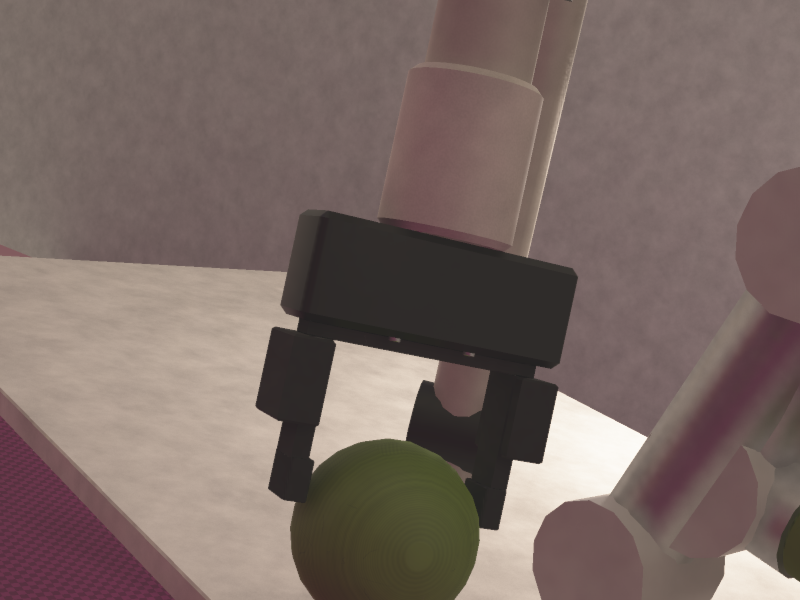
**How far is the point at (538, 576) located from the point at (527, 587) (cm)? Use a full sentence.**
The actual distance between the point at (538, 576) and the point at (527, 587) is close to 28 cm.

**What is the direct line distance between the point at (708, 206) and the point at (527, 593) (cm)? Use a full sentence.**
The distance from the point at (708, 206) to the point at (527, 593) is 277 cm.

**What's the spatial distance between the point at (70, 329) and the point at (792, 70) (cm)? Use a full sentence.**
Measured point to point, the point at (70, 329) and the point at (792, 70) are 255 cm apart.

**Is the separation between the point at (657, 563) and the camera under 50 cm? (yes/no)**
no

